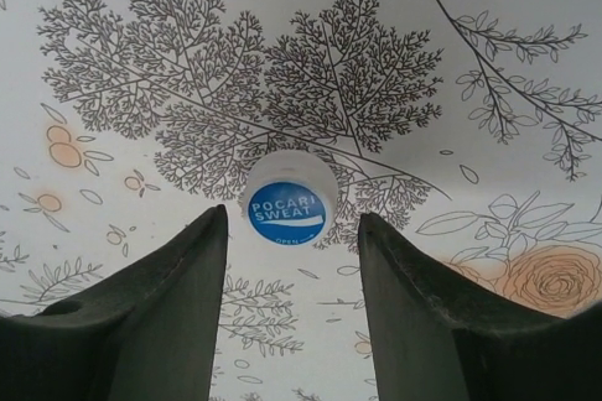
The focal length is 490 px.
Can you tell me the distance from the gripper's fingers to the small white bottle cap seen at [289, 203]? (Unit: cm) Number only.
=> 0.6
